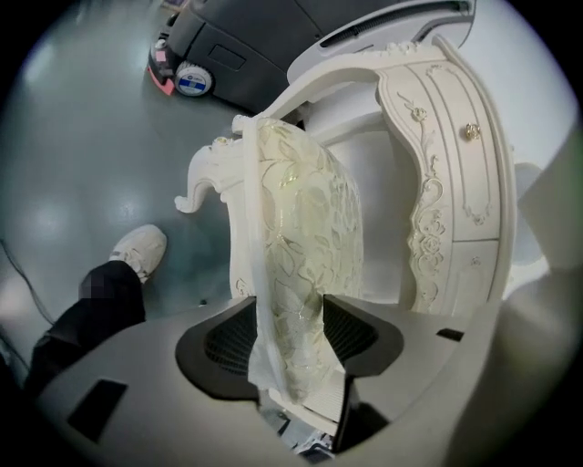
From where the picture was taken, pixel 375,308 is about 0.06 m away.
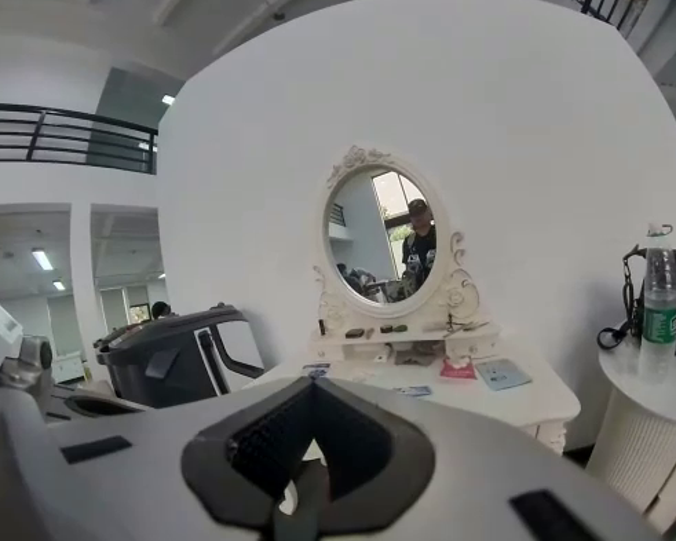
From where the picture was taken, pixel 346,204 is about 0.91 m away.
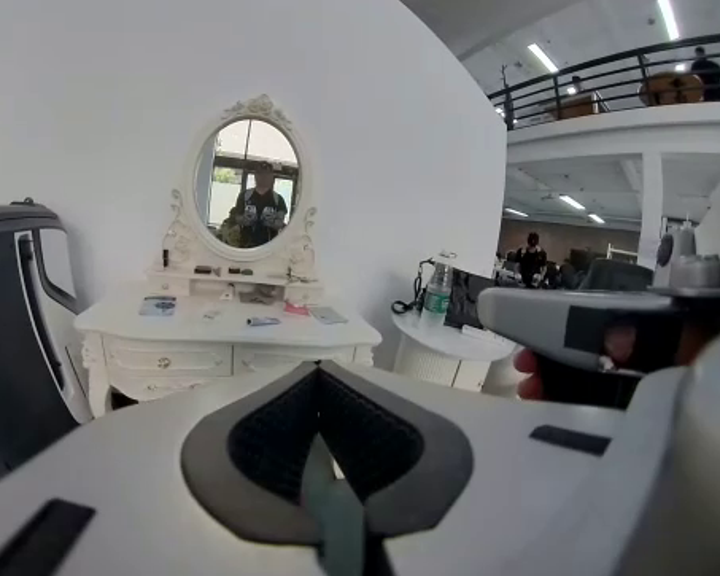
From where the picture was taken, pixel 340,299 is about 1.14 m away.
